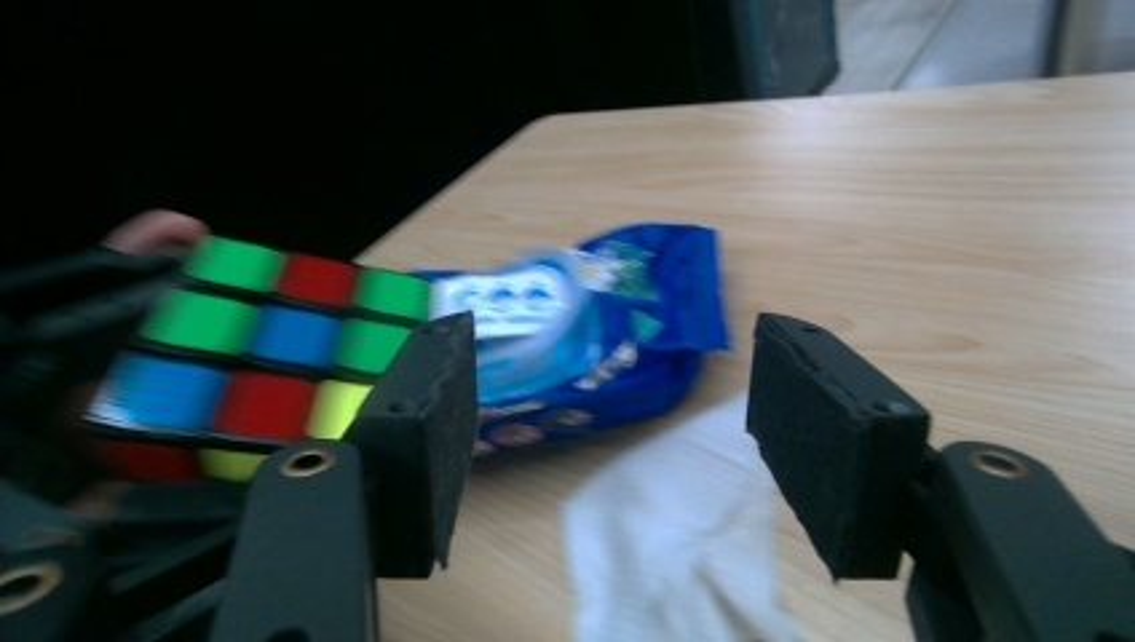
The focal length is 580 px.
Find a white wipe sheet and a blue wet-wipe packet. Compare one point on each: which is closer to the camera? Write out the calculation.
White wipe sheet: pixel (670, 533), depth ~ 22.1 cm
Blue wet-wipe packet: pixel (603, 333), depth ~ 27.9 cm
Comparison: 22.1 < 27.9
Closer: white wipe sheet
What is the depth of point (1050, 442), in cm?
19.7
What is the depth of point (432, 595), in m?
0.237
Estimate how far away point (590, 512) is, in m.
0.241
